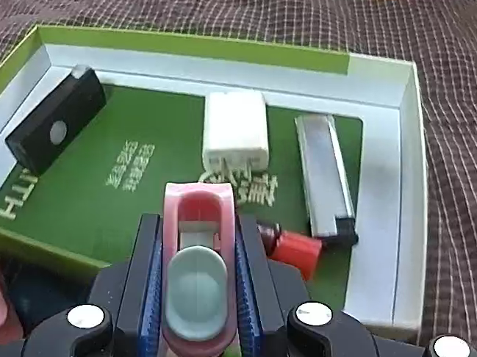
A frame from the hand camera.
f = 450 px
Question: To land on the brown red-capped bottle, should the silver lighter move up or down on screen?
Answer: down

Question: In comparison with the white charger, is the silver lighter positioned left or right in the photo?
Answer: right

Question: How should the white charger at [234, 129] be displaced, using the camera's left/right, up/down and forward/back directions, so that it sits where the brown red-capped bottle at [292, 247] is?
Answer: right: 1.7 centimeters / down: 4.3 centimeters / back: 5.9 centimeters

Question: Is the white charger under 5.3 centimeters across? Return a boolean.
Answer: true

